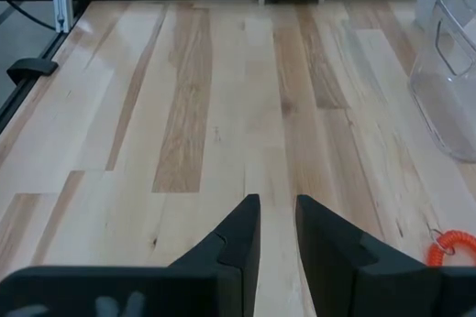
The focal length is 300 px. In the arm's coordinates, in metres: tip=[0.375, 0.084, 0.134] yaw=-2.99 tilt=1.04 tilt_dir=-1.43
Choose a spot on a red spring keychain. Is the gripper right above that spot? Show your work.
Red spring keychain: at (453, 238)
Spot straight below the gripper: (260, 302)
Gap right in the picture: about 0.164 m
Gap up in the picture: about 0.049 m
Picture right, in the arm's axes = (cos(yaw), sin(yaw)) = (cos(-2.99), sin(-2.99)) = (-0.989, -0.151)
Picture up, in the arm's axes = (-sin(yaw), cos(yaw)) = (0.151, -0.989)
Move = gap right * picture right + gap up * picture up = 0.164 * (-0.989, -0.151) + 0.049 * (0.151, -0.989) = (-0.155, -0.073) m
Goal = tip + move = (0.375, 0.084) + (-0.155, -0.073) = (0.220, 0.011) m
Length of the move = sqrt((-0.155)^2 + (-0.073)^2) = 0.171 m
Lined up (within 0.02 m)? 0.171 >= 0.02, so no
